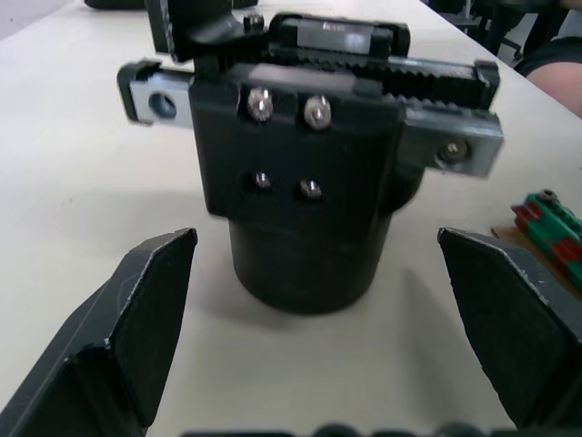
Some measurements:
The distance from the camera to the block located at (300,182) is 7 centimeters.
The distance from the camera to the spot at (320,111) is 6 centimeters.
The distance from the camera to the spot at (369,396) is 9 centimeters.
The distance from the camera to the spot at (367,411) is 8 centimeters.
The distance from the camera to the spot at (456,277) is 9 centimeters.
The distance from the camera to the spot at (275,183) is 7 centimeters.
